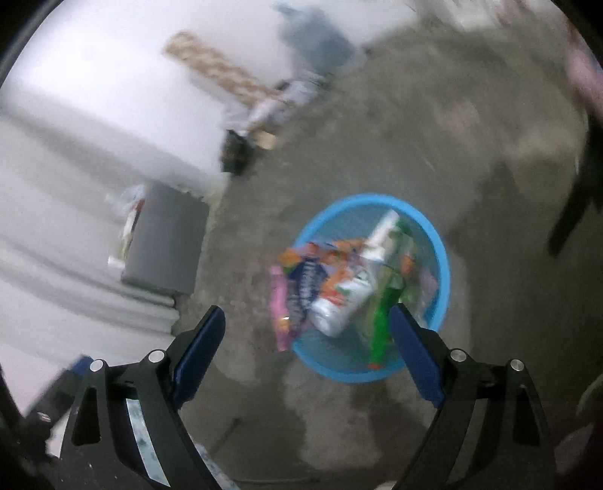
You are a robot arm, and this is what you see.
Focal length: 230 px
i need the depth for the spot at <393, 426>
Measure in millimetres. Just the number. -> 378
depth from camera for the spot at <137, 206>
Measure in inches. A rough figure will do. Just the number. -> 42
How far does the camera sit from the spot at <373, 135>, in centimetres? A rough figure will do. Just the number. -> 70
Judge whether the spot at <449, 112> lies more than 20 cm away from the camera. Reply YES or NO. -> YES
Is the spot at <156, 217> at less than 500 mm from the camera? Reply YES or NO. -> NO
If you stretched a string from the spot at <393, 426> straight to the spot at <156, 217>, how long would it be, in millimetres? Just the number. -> 1331
